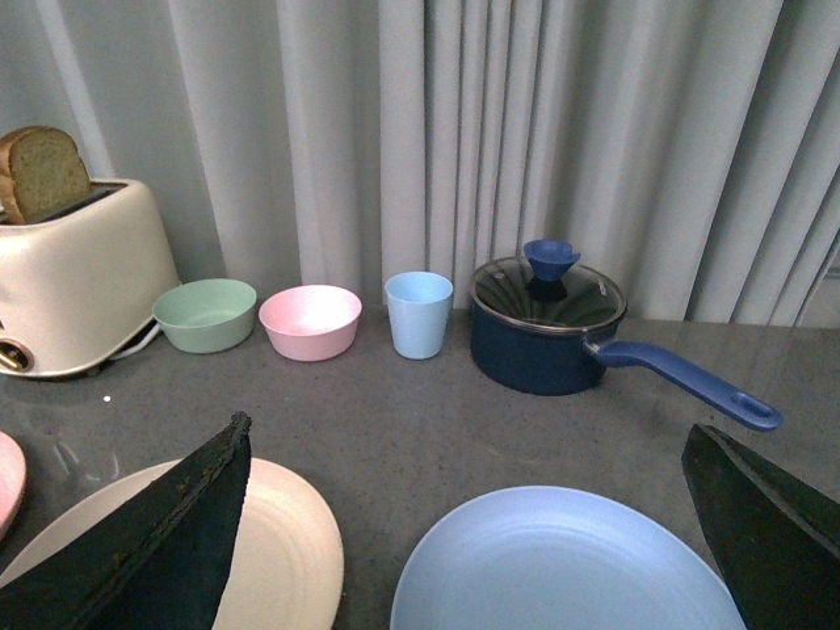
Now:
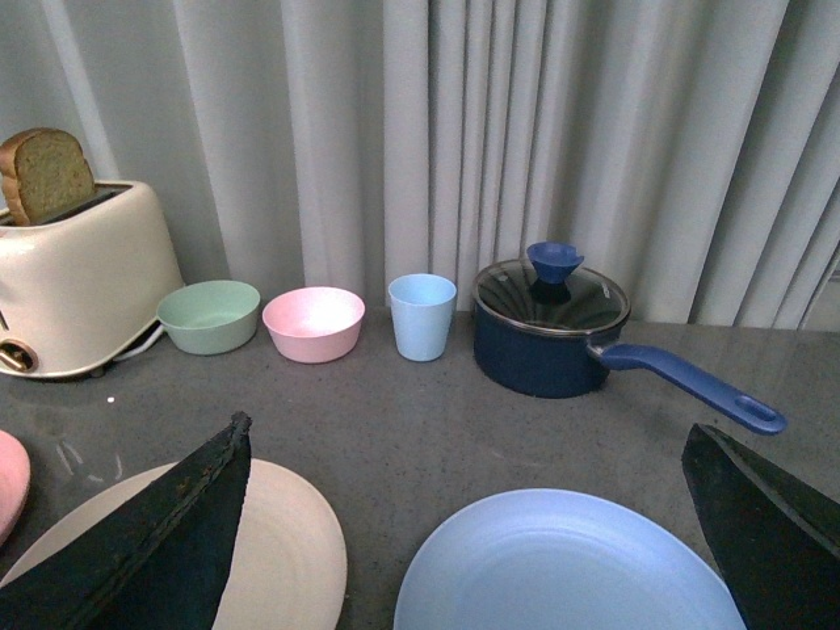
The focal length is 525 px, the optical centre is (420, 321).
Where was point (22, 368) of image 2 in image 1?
[18, 367]
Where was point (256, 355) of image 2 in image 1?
[253, 353]
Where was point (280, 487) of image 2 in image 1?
[277, 486]
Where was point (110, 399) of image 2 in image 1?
[107, 398]
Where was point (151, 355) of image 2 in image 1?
[147, 353]
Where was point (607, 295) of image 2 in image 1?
[603, 293]
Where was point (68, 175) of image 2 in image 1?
[63, 173]
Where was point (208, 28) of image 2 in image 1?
[202, 25]
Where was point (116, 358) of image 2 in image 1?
[112, 358]
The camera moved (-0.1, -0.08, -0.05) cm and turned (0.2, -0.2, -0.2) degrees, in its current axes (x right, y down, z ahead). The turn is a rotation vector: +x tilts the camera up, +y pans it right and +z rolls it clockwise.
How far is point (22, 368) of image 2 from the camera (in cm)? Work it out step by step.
Same point in image 1: (18, 367)
Lens distortion: small
With the camera's turn undone = (18, 367) rotated by (-0.2, 0.2, 0.2) degrees = (21, 367)
Disparity in x = 21 - 22 = -1 px, too small to triangulate
Depth by eye ~ 52.8 cm
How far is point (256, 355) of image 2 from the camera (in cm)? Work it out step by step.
Same point in image 1: (253, 353)
Lens distortion: small
With the camera's turn undone = (253, 353) rotated by (-0.2, 0.2, 0.2) degrees = (255, 354)
Disparity in x = 255 - 256 = -1 px, too small to triangulate
Depth by eye ~ 60.3 cm
